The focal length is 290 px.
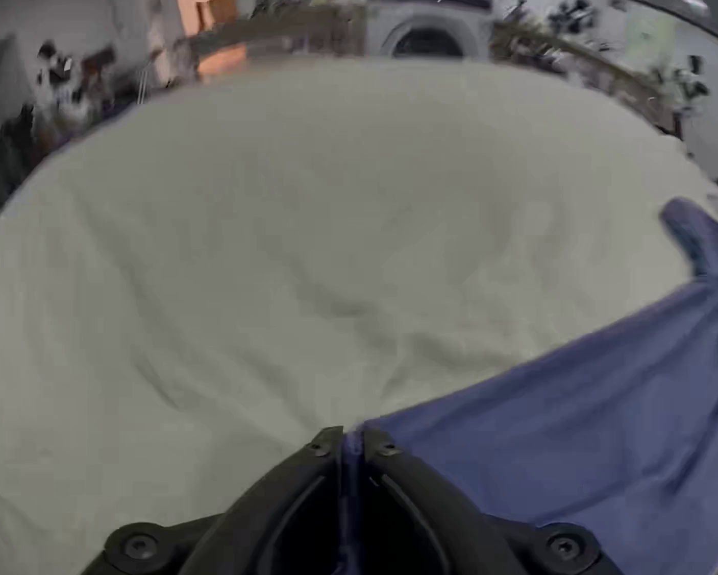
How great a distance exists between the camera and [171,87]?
3.727 metres

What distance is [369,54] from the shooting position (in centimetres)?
104.8

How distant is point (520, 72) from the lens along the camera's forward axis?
2.091 feet

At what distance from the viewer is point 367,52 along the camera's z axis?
1038mm
